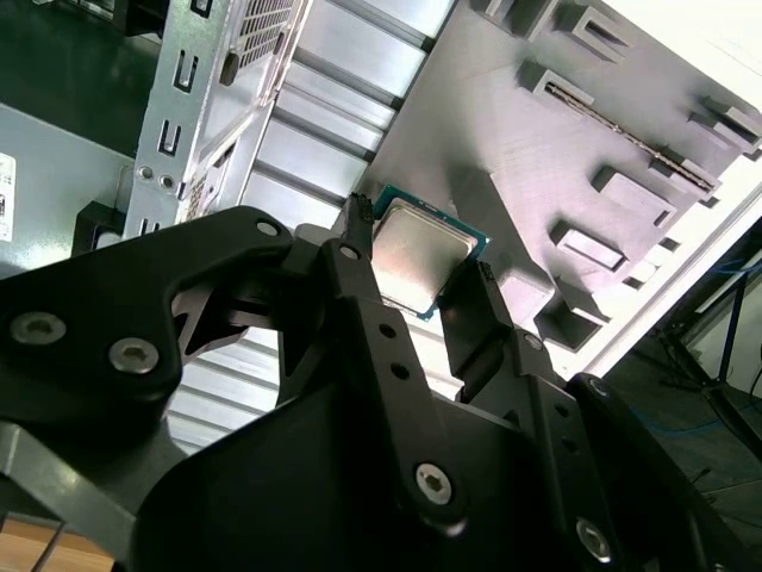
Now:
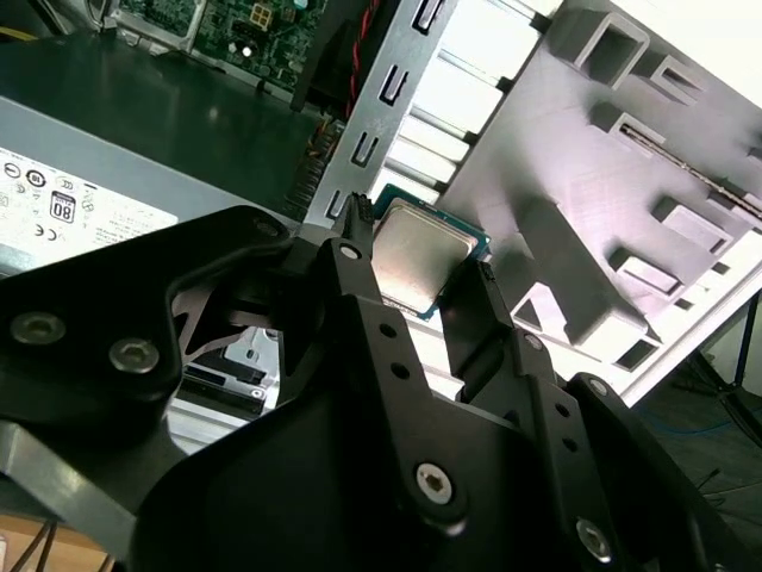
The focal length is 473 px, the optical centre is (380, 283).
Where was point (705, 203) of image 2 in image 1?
[647, 172]
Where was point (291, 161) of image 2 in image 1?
hidden
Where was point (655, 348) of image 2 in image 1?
[599, 327]
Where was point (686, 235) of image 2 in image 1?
[628, 207]
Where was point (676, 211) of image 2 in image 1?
[615, 180]
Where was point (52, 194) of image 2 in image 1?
out of view
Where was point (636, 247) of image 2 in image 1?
[579, 220]
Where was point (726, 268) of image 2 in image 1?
[676, 244]
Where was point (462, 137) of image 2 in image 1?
[389, 103]
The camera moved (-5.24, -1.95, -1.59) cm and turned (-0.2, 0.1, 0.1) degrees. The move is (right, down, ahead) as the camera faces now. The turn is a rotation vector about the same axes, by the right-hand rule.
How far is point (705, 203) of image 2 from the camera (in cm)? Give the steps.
In image 1: (647, 172)
Lens distortion: small
Without the rotation = (647, 172) rotated by (0.2, -0.1, -0.1) degrees = (646, 170)
Disparity in x = 646 - 705 = -59 px
Pixels from centre = 646 - 380 = 266 px
Depth = (focal length × move right - pixels from centre × move ahead) / disparity = (473 × (-5.24) - 266 × (-1.59)) / (-59) = (-2478.52 - (-422.94)) / (-59) = -2055.58 / (-59) = 34.8 cm
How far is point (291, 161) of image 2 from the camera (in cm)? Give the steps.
In image 1: hidden, so can't triangulate
Estimated depth ≈ 23.0 cm
